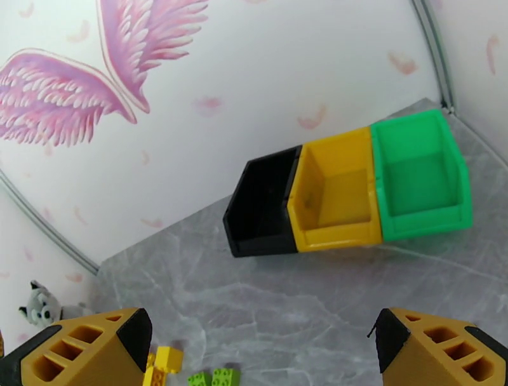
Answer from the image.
Lateral avoidance of the yellow bin at (332, 204): which direction should the gripper move? left
As pictured, is the green lego at (225, 377) to the left or the right of the gripper fingers? left
where is the black bin at (256, 216) relative to the green lego at (225, 377) in camera left/right, up/down, forward/back terms? Answer in inches. 1.6 inches to the right / 8.0 inches up / 7.9 inches forward
vertically in the picture, does the yellow bin at (332, 204) go down or up to reach the green lego at (225, 377)? down
